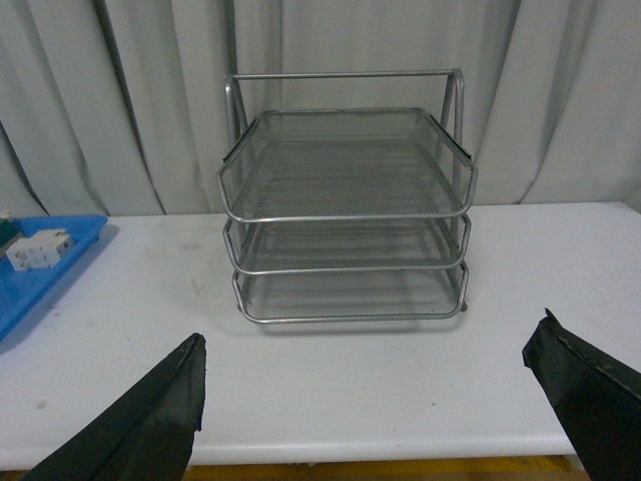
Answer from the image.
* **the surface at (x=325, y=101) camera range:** 25.0 in
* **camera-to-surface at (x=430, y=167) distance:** 21.9 in
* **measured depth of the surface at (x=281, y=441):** 13.9 in
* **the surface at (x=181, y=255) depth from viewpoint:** 24.7 in
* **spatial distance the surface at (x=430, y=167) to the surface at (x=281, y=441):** 15.5 in
